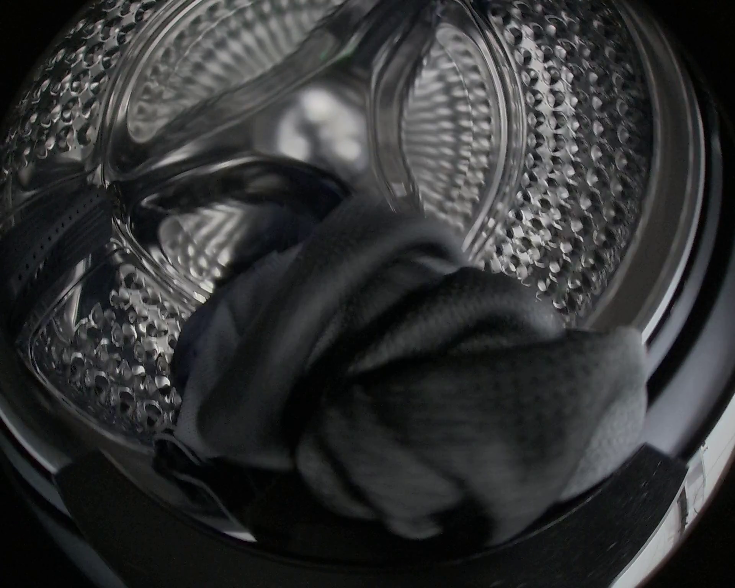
Which one is closer to the lens, the point at x=524, y=151 or the point at x=292, y=136, in this image?
the point at x=292, y=136
What's the camera's distance to the point at x=234, y=256? Report lengths in metres.
about 0.199 m
I'm trying to figure out if the point at x=289, y=136 or the point at x=513, y=151 is closer to the camera. Which?
the point at x=289, y=136
whats closer to the camera the point at x=436, y=213 or the point at x=276, y=164
the point at x=276, y=164
What's the spatial distance between the point at x=276, y=164 and the point at x=524, y=151? Report lengths in metres.
about 0.300 m
Estimate, in the real 3D scene, the distance from the point at x=513, y=151 to the point at x=292, y=136. Report lengths in metres.
about 0.275 m
